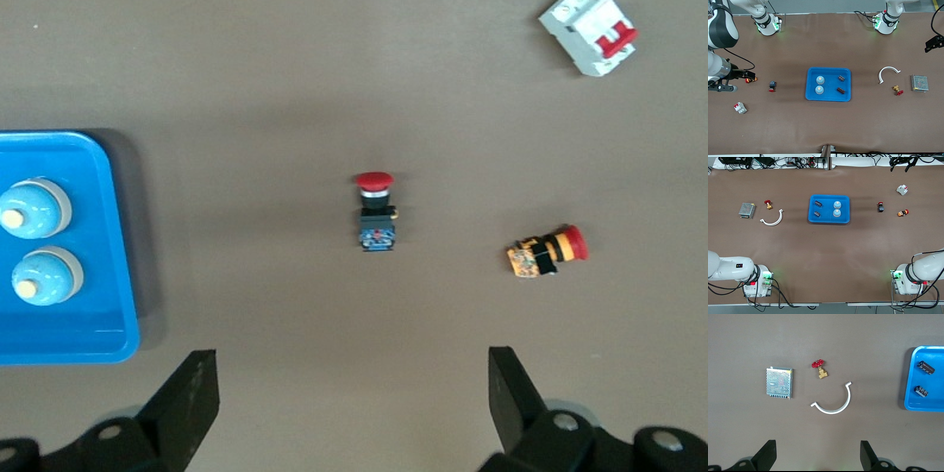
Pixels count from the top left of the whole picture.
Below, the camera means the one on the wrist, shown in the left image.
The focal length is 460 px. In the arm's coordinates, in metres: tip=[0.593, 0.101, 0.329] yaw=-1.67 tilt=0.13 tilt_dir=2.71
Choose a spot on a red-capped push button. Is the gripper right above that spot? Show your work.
Red-capped push button: at (377, 213)
Where the gripper would land: (382, 172)
Gap right in the picture ≈ -0.006 m
Gap up in the picture ≈ -0.041 m
Picture right, in the arm's axes = (cos(yaw), sin(yaw)) = (cos(-1.67), sin(-1.67)) = (-0.099, -0.995)
Picture up, in the arm's axes = (-sin(yaw), cos(yaw)) = (0.995, -0.099)
Move = gap right · picture right + gap up · picture up = -0.006 · (-0.099, -0.995) + (-0.041) · (0.995, -0.099) = (-0.040, 0.010) m
Target = tip + move = (0.593, 0.101) + (-0.040, 0.010) = (0.553, 0.111) m
Distance to move = √((-0.040)² + 0.010²) = 0.041 m
Lined up (within 0.02 m)? 0.041 ≥ 0.02, so no
